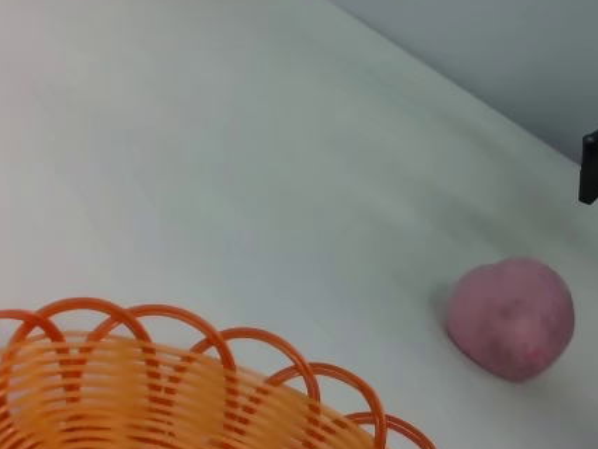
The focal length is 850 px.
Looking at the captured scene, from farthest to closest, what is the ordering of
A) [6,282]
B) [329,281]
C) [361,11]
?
1. [361,11]
2. [329,281]
3. [6,282]

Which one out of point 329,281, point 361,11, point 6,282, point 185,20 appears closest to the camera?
point 6,282

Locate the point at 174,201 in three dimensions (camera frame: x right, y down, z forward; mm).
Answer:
(-64, -12, 441)

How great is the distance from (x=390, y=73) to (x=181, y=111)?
1.019 feet

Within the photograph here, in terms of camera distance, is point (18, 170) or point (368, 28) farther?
point (368, 28)

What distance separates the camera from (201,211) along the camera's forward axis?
17.49 inches

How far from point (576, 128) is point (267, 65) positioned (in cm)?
32.8

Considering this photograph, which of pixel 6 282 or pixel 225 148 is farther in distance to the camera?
pixel 225 148

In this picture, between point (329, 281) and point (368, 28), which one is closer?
point (329, 281)

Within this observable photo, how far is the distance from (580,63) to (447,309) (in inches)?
16.49

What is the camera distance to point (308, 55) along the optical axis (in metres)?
0.723

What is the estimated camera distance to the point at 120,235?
1.303 feet

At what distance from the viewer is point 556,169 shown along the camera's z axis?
2.532ft

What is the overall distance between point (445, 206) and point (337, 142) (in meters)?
0.088

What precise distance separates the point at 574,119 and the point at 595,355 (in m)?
0.364

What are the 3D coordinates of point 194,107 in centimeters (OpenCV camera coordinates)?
(-6.6, -7.4, 54.2)

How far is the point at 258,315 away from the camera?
39.3 centimetres

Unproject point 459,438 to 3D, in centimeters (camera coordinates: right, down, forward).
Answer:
(7.2, 9.6, 38.2)

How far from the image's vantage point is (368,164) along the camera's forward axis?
0.590m

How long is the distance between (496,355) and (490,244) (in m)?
0.162

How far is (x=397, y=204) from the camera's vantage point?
1.834 ft

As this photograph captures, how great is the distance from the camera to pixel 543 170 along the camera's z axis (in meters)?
0.757

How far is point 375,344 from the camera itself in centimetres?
41.4
